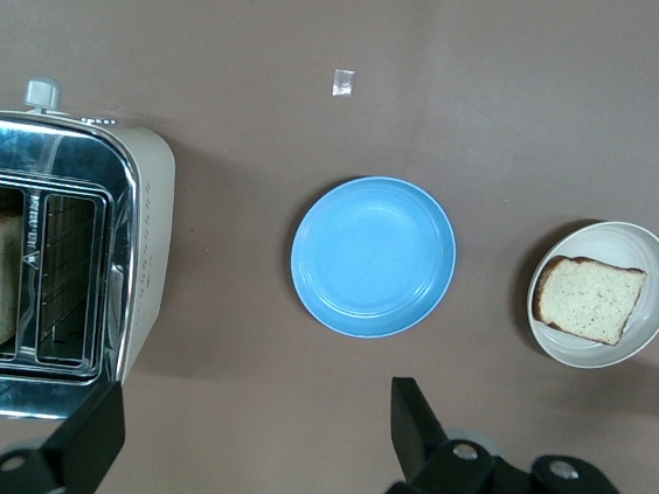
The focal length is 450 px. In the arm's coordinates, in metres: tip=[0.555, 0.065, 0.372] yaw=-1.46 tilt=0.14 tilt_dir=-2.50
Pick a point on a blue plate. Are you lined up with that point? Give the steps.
Blue plate: pixel (374, 248)
Going straight down, the gripper lands at: (257, 206)
Gap right in the image ≈ 0.139 m
Gap up in the image ≈ -0.056 m
Image right, in the arm's axes = (cos(yaw), sin(yaw)) = (cos(-1.46), sin(-1.46)) = (0.111, -0.994)
Image up, in the arm's axes = (-sin(yaw), cos(yaw)) = (0.994, 0.111)
Move = gap right × image right + gap up × image up = 0.139 × (0.111, -0.994) + (-0.056) × (0.994, 0.111) = (-0.040, -0.144) m
New position = tip + move = (0.555, 0.065) + (-0.040, -0.144) = (0.515, -0.079) m
Distance to move = √((-0.040)² + (-0.144)²) = 0.149 m
Lined up (within 0.02 m)? 0.149 ≥ 0.02, so no
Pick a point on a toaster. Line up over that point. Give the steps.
Toaster: pixel (89, 181)
Going straight down, the gripper lands at: (257, 206)
Gap right in the image ≈ -0.123 m
Gap up in the image ≈ 0.056 m
Image right, in the arm's axes = (cos(yaw), sin(yaw)) = (cos(-1.46), sin(-1.46)) = (0.111, -0.994)
Image up, in the arm's axes = (-sin(yaw), cos(yaw)) = (0.994, 0.111)
Move = gap right × image right + gap up × image up = -0.123 × (0.111, -0.994) + 0.056 × (0.994, 0.111) = (0.042, 0.128) m
New position = tip + move = (0.555, 0.065) + (0.042, 0.128) = (0.597, 0.193) m
Distance to move = √(0.042² + 0.128²) = 0.135 m
Lined up already (within 0.02 m)? 0.135 ≥ 0.02, so no
